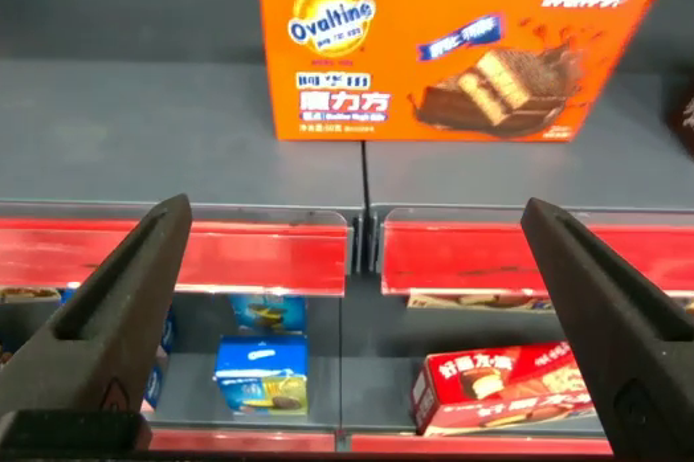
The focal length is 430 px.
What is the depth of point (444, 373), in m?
0.482
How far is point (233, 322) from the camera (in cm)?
63.3
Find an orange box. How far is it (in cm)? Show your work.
Position in the image: (405, 62)
Edge pixels: (268, 63), (615, 63)
Size in pixels = 615 - 268 = 347 px
True size ≈ 17.8 cm
Depth = focal length · true size / size in pixels = 430 · 17.8 / 347 = 22.1 cm
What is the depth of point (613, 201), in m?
0.231
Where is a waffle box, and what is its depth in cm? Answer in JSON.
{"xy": [494, 388], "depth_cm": 47.0}
